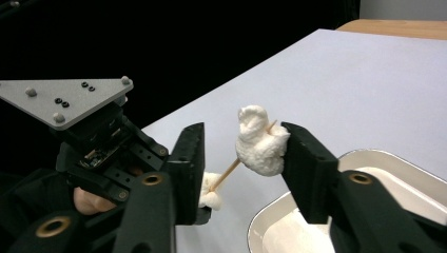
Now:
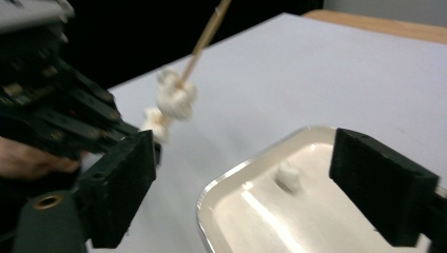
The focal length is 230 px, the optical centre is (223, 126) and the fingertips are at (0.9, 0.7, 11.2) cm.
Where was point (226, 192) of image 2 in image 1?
[273, 219]
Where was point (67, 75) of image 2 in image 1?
[130, 132]
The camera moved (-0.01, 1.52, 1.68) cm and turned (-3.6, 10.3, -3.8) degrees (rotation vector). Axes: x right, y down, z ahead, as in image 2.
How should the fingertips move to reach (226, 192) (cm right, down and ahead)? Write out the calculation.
In image 1: (273, 219)
Lens distortion: small
With the camera's turn undone = (273, 219) rotated by (3.6, -10.3, 3.8) degrees = (225, 203)
Parallax in y = 203 - 192 = 11 px
Pixels from centre = 203 - 126 = 77 px
Depth = (focal length * move down - pixels from centre * move ahead) / parallax = (230 * 1.52 - 77 * 1.68) / 11 = (349.6 - 129.36) / 11 = 220.24 / 11 = 20.0 cm
Right of the camera = (x - centre x) * depth / focal length = (226 - 223) * 20.0 / 230 = 0.3 cm
Down from the camera = (y - centre y) * depth / focal length = (192 - 126) * 20.0 / 230 = 5.7 cm
Offset = (right, down, depth) - fingertips = (0.3, 5.7, 20.0) - (0.9, 0.7, 11.2) = (-0.6, 5.0, 8.8) cm
Would closing now pinch that exact spot? no
